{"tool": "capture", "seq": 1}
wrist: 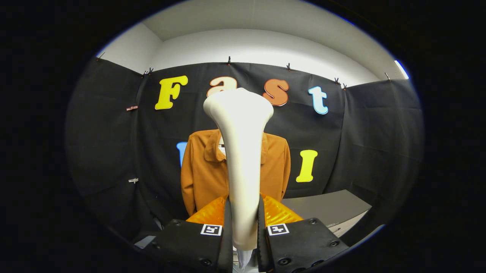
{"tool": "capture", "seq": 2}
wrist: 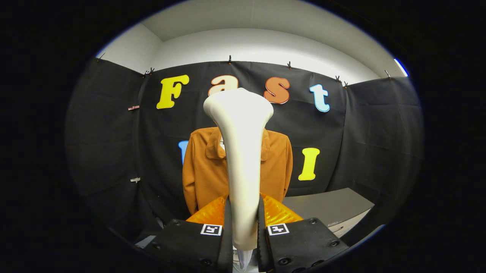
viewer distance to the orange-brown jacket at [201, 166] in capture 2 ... 42.9 cm.
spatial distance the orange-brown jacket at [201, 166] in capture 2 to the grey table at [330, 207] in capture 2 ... 64.1 cm.
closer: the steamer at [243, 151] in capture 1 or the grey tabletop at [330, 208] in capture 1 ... The steamer.
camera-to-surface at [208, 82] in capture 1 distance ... 80.1 cm.
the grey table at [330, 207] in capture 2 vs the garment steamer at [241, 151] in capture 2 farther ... The grey table.
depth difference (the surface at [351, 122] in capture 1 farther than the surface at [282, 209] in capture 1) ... 72.5 cm.
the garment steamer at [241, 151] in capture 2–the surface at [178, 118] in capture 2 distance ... 85.4 cm.
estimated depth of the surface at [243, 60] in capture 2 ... 81.1 cm.
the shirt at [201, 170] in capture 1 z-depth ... 42.7 cm.
